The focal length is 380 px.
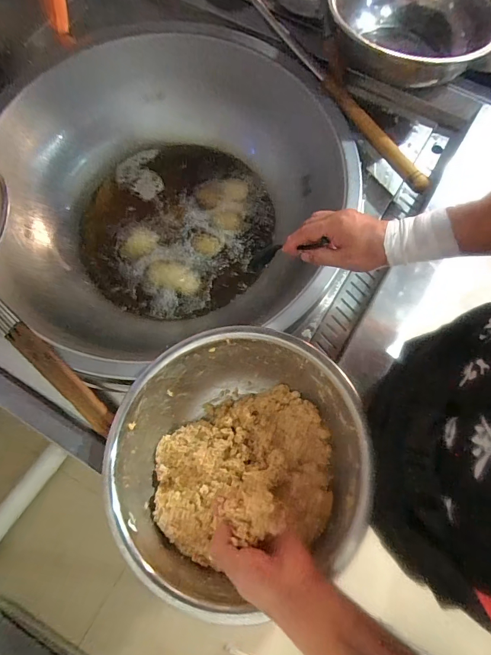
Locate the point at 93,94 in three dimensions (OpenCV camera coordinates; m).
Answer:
(-0.351, -0.539, 0.901)

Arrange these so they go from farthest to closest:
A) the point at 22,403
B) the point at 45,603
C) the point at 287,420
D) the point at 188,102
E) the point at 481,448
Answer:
the point at 45,603 → the point at 188,102 → the point at 22,403 → the point at 287,420 → the point at 481,448

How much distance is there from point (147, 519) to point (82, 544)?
1.113 m

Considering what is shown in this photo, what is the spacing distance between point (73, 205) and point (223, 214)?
35.0cm

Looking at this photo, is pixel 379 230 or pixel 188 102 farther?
pixel 188 102

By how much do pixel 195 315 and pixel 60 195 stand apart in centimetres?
42.0

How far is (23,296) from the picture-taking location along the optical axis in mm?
733

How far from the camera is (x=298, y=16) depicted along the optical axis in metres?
0.846

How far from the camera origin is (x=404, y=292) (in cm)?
68.1

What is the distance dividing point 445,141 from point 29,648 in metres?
1.763

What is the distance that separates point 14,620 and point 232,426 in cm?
119.4

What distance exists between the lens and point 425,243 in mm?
446

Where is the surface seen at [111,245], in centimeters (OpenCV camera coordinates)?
(-31.7, -19.5, 92.1)

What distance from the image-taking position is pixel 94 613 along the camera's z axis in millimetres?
1284

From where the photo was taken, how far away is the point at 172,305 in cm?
86.9

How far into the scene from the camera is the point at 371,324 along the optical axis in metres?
0.671

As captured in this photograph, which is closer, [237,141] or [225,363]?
[225,363]

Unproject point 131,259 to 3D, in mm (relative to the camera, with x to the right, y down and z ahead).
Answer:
(-265, -159, 902)

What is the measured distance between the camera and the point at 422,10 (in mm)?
810

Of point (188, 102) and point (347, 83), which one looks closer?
point (347, 83)

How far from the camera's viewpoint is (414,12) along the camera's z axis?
814 millimetres

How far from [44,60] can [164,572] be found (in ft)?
4.057

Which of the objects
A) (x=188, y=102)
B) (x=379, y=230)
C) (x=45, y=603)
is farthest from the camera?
(x=45, y=603)
